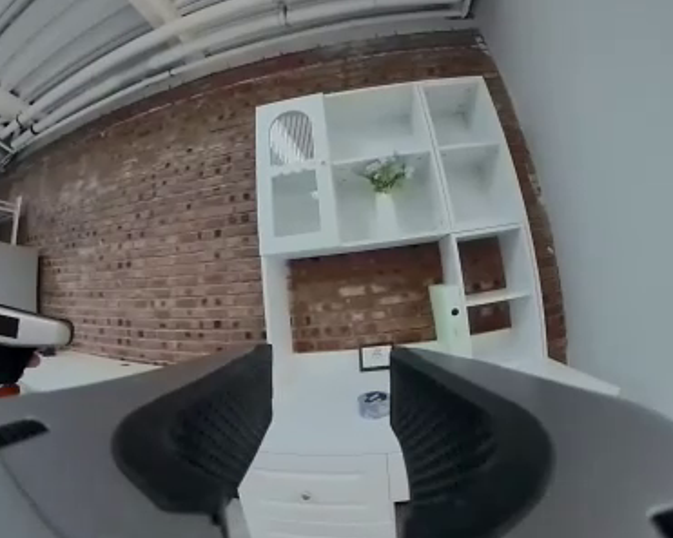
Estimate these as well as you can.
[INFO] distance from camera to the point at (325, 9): 1.076m.
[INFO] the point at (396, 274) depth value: 1.287m.
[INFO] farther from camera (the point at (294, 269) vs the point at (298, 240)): The point at (294, 269).
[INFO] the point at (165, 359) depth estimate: 1.436m.
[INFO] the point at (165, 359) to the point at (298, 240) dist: 1.150m.
